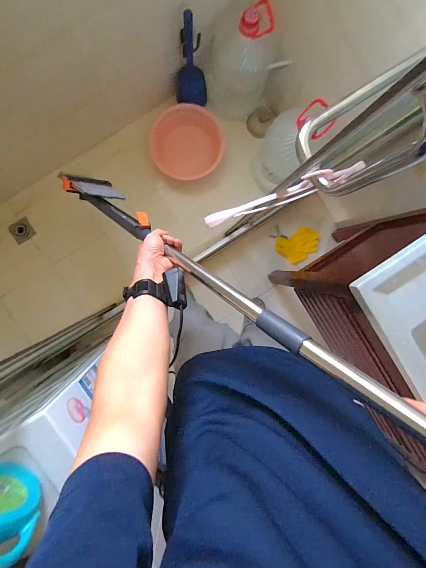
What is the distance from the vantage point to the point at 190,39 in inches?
40.13

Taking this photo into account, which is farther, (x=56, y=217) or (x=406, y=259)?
(x=56, y=217)

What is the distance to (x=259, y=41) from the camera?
3.337 feet

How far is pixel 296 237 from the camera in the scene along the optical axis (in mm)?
1431

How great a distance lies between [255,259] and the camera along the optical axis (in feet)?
4.992

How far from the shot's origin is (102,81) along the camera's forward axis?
111.7 cm

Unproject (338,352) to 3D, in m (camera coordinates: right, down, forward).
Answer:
(0.460, 0.248, 1.071)

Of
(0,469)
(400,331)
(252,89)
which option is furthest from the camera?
(252,89)

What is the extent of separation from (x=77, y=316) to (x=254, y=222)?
1051 mm

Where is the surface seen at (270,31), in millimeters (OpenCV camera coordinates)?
(201, -888, 991)

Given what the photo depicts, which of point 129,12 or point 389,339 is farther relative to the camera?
point 129,12

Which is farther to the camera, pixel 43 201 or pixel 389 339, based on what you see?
pixel 43 201

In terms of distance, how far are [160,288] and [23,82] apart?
3.585ft

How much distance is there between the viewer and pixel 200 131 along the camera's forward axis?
1376 millimetres

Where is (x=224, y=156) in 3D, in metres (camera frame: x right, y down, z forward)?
(0.058, -0.654, 1.445)

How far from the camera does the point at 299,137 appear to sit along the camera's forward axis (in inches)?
20.11

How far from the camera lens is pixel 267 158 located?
115.1cm

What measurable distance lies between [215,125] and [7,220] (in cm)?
108.8

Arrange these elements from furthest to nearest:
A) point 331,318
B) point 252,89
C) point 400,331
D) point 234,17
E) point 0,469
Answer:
point 252,89
point 234,17
point 331,318
point 400,331
point 0,469

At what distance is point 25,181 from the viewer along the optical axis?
129.7 cm

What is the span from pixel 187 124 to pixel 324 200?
2.486ft

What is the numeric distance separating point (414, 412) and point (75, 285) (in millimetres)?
1555

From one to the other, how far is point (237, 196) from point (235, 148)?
0.773ft
